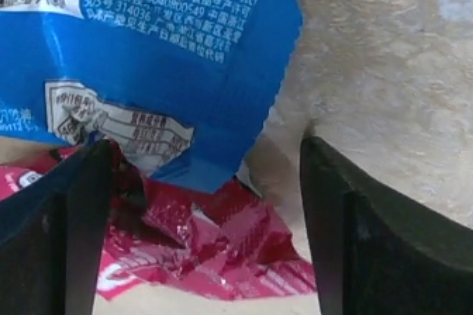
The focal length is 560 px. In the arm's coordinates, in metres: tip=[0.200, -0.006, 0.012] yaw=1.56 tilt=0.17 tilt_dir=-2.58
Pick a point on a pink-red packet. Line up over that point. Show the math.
Pink-red packet: pixel (217, 246)
Spot straight below the gripper: (205, 147)
Offset right in the image ≈ 0.005 m
Offset up in the image ≈ -0.011 m
Image right, in the arm's axes = (cos(yaw), sin(yaw)) = (cos(1.56), sin(1.56)) = (0.011, 1.000)
Image up, in the arm's axes = (-sin(yaw), cos(yaw)) = (-1.000, 0.011)
Move = offset right * image right + offset up * image up = 0.005 * (0.011, 1.000) + (-0.011) * (-1.000, 0.011) = (0.011, 0.005) m
Target = tip + move = (0.200, -0.006) + (0.011, 0.005) = (0.211, -0.001) m
Distance to move = sqrt(0.011^2 + 0.005^2) = 0.012 m
Lined up before the move (within 0.02 m)? 0.012 < 0.02, so yes
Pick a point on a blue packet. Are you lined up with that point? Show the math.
Blue packet: pixel (158, 52)
Spot straight below the gripper: (205, 147)
Offset right in the image ≈ -0.007 m
Offset up in the image ≈ 0.047 m
Image right, in the arm's axes = (cos(yaw), sin(yaw)) = (cos(1.56), sin(1.56)) = (0.011, 1.000)
Image up, in the arm's axes = (-sin(yaw), cos(yaw)) = (-1.000, 0.011)
Move = offset right * image right + offset up * image up = -0.007 * (0.011, 1.000) + 0.047 * (-1.000, 0.011) = (-0.047, -0.006) m
Target = tip + move = (0.200, -0.006) + (-0.047, -0.006) = (0.153, -0.012) m
Distance to move = sqrt((-0.047)^2 + (-0.006)^2) = 0.047 m
Lined up (within 0.02 m)? 0.047 >= 0.02, so no
